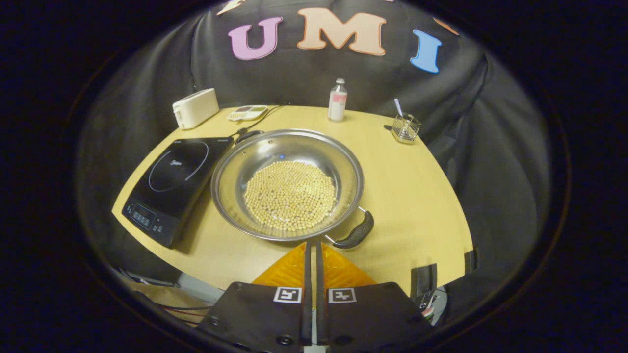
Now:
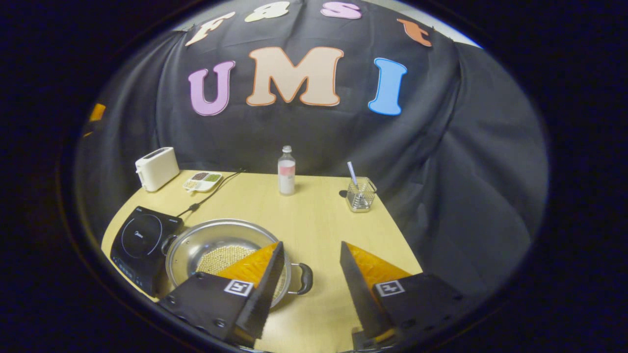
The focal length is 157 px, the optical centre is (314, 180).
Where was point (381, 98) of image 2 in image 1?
[422, 58]
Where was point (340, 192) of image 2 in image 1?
[385, 126]
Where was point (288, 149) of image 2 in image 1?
[341, 80]
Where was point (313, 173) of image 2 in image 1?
[358, 110]
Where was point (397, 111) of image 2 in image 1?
[435, 70]
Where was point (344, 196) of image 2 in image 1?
[389, 129]
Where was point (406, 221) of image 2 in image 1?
hidden
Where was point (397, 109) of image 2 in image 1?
[435, 69]
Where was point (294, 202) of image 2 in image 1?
[343, 128]
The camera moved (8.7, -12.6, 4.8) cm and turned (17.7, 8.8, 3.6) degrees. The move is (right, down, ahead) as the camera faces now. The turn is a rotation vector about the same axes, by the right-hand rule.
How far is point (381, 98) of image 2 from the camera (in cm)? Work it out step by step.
Same point in image 1: (422, 58)
Lens distortion: too large to triangulate
Depth ≈ 52.8 cm
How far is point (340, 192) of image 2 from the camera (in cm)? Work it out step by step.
Same point in image 1: (385, 126)
Lens distortion: too large to triangulate
Depth ≈ 64.0 cm
